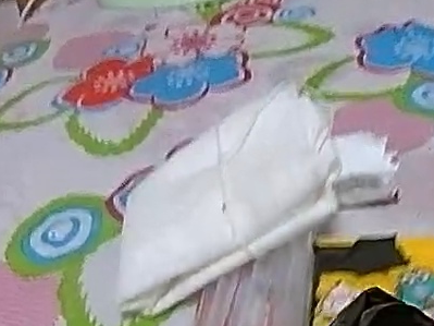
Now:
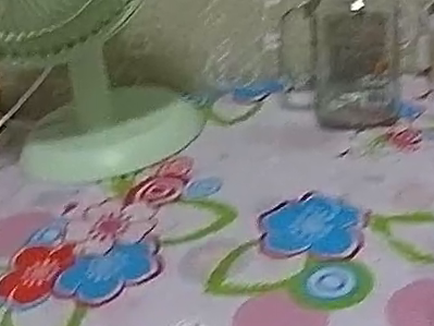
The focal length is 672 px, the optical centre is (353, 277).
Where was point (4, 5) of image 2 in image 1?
out of view
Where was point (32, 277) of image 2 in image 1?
[105, 84]
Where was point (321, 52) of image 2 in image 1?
out of view
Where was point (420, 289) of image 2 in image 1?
out of view
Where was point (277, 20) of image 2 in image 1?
out of view
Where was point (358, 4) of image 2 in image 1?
out of view
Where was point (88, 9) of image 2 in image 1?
out of view
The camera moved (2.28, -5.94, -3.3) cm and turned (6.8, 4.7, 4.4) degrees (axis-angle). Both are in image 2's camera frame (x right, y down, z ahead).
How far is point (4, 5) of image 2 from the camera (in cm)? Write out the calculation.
In image 1: out of view, so can't triangulate
Estimated depth ≈ 38.7 cm
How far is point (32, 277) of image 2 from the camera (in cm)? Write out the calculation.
In image 1: (105, 84)
Lens distortion: too large to triangulate
Estimated depth ≈ 41.0 cm
